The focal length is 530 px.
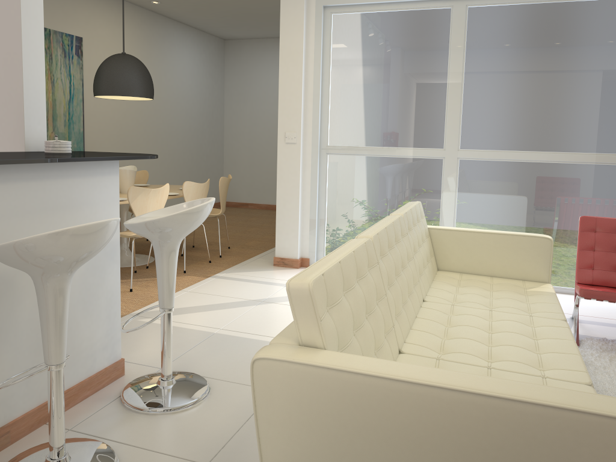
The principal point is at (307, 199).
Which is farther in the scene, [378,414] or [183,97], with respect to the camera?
[183,97]

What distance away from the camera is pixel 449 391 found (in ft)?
4.15

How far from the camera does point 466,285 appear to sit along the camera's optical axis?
3.35 meters

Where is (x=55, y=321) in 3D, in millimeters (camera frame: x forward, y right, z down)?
(1957, -930, 448)

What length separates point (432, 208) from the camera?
16.9 ft

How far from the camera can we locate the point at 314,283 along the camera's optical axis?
4.93 feet

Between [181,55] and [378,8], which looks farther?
[181,55]

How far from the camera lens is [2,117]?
119 inches

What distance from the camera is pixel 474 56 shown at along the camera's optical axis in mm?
4907

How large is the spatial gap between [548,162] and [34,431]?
172 inches

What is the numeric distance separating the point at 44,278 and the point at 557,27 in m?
4.54

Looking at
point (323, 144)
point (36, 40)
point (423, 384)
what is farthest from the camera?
point (323, 144)

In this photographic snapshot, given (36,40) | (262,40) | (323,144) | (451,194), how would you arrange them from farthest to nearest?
(262,40)
(323,144)
(451,194)
(36,40)

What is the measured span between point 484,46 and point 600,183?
1.59 m

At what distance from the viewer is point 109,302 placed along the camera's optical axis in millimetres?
2805

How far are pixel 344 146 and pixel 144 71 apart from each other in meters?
2.16

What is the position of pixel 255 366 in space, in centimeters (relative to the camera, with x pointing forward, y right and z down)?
(143, -14, 45)

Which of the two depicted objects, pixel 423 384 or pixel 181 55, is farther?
pixel 181 55

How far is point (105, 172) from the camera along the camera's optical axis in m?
2.72

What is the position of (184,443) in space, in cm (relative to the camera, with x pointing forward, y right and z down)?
(230, -53, 105)

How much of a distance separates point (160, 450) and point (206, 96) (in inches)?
316

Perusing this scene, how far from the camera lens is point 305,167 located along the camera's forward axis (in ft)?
18.0

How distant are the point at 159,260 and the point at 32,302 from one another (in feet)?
1.90
